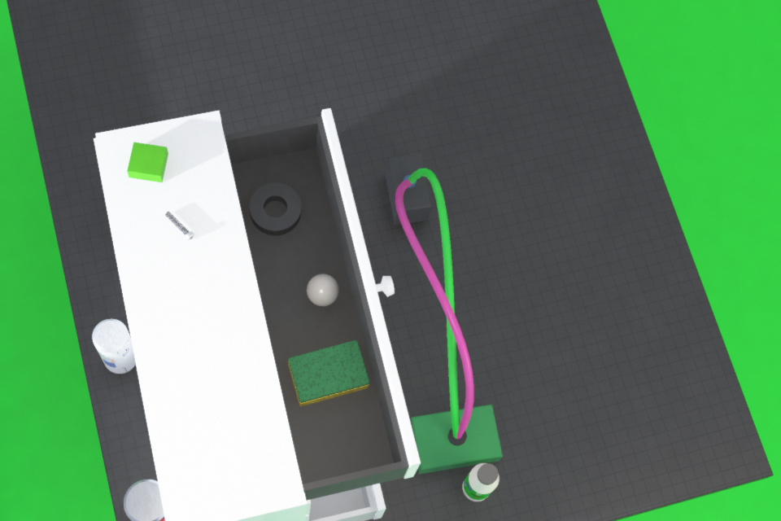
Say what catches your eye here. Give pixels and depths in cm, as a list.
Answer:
- can (144, 501): 185.2 cm

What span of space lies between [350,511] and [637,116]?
87.4cm

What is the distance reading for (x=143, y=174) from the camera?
1620 mm

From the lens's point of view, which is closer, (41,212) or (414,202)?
(414,202)

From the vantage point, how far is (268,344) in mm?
1579

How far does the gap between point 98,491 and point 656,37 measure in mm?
1639

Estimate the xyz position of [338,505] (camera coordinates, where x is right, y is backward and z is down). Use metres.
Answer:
(-0.080, -1.977, 0.378)

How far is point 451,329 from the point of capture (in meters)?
1.88

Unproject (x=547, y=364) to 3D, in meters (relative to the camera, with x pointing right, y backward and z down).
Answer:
(0.255, -2.094, 0.169)

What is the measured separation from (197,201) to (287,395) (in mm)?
278

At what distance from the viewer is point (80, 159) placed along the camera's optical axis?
2150mm

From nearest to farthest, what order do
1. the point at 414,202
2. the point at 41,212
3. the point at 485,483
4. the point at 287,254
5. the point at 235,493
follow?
the point at 235,493 → the point at 287,254 → the point at 485,483 → the point at 414,202 → the point at 41,212

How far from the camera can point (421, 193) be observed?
210.6cm

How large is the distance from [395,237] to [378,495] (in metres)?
0.46

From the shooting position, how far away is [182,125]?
65.59 inches

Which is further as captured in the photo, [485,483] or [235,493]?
[485,483]

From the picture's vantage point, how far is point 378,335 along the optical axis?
1.61 metres

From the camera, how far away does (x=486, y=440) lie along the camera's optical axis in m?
2.00
